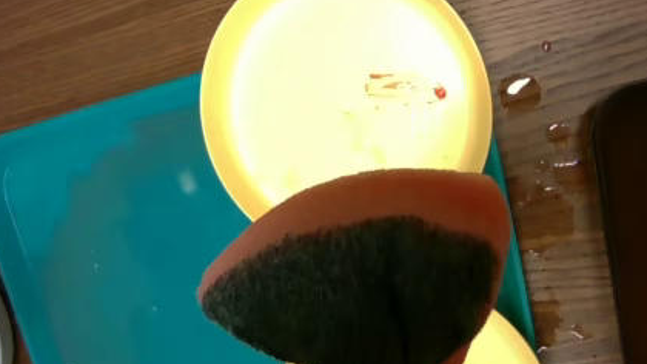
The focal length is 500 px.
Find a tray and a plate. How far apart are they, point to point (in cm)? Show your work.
Tray: pixel (111, 216), depth ≈ 39.5 cm
Plate: pixel (347, 82), depth ≈ 32.2 cm
Gap across the image ≈ 21.1 cm
Depth gap = 39.5 − 32.2 = 7.3 cm
Straight-line distance = √(gap across the image² + depth gap²) = √(21.1² + 7.3²) = 22.3 cm
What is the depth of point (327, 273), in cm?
8.5
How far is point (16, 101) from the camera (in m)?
0.397
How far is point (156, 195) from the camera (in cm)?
38.2
